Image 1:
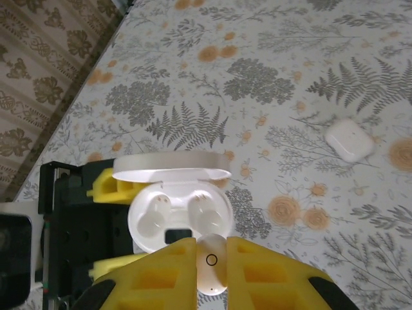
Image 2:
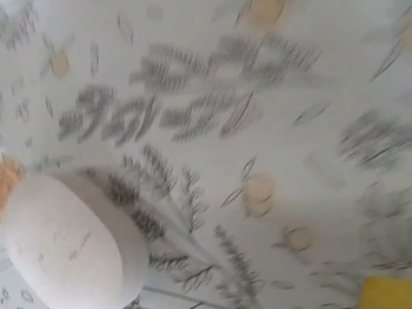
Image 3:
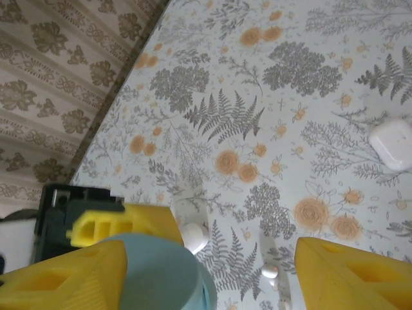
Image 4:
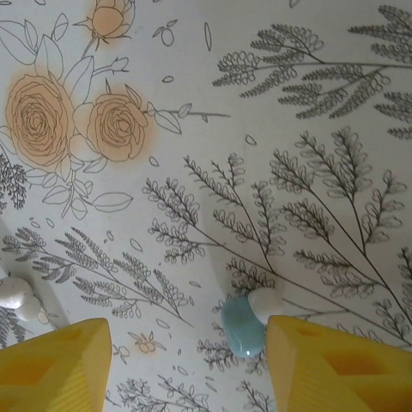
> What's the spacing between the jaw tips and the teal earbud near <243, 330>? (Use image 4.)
1.2 in
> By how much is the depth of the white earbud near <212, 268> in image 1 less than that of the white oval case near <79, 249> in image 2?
2.6 in
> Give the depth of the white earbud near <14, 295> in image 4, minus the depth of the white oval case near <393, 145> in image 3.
-4.7 in
